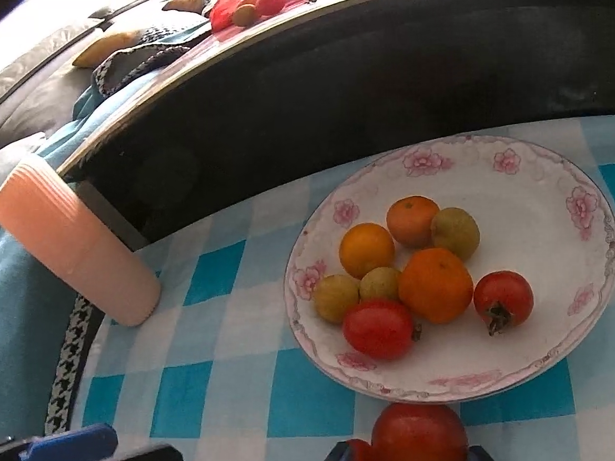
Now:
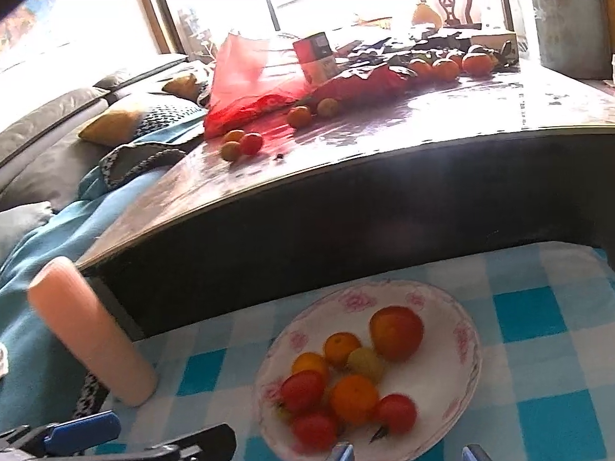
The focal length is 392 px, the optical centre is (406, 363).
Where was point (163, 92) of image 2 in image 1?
[163, 10]
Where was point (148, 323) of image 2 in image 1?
[152, 228]
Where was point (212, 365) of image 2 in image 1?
[229, 261]
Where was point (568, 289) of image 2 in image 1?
out of view
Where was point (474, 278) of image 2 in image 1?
[571, 144]
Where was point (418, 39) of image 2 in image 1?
out of view
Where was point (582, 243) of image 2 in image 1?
out of view
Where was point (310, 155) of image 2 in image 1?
out of view
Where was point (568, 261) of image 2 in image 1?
out of view
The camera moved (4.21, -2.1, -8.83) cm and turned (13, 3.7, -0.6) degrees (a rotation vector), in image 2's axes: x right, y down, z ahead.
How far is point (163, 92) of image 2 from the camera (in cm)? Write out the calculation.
In image 1: (163, 10)
Lens distortion: too large to triangulate
Depth ≈ 117.8 cm
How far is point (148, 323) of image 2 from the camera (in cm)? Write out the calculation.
In image 1: (152, 228)
Lens distortion: too large to triangulate
Depth ≈ 43.4 cm
